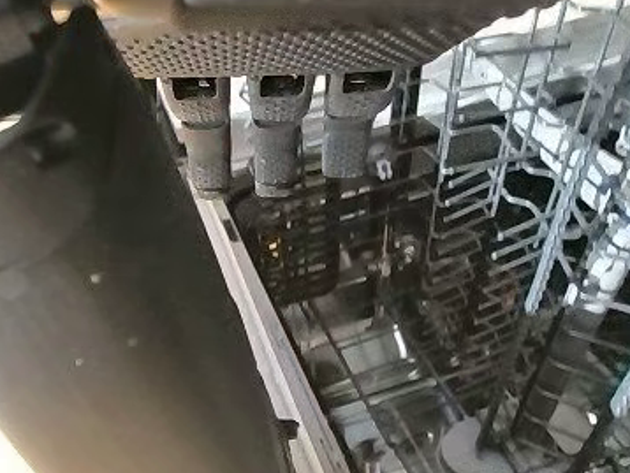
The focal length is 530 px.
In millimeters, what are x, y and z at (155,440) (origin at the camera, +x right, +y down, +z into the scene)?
(-19, 24, 60)

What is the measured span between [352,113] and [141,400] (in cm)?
10.9

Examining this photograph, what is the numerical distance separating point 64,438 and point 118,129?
3.6 centimetres

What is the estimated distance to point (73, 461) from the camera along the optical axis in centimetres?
5.8

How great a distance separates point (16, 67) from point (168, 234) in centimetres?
2.1

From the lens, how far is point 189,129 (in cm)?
14.6

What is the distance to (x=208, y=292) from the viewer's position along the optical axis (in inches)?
2.47

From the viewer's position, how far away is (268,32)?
0.079 metres

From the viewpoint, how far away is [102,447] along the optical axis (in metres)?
0.058

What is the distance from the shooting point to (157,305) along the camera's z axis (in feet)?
0.180

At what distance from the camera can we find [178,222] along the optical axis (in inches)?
2.27

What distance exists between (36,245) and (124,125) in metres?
0.014

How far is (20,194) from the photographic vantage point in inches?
1.71

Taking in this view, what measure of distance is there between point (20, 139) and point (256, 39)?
0.168ft

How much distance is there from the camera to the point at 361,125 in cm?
15.5

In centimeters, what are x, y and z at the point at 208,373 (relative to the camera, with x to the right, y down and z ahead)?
(-1.3, 1.7, 6.2)

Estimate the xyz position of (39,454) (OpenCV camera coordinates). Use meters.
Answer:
(-0.033, 0.026, 0.057)

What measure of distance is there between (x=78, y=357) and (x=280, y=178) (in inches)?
5.45
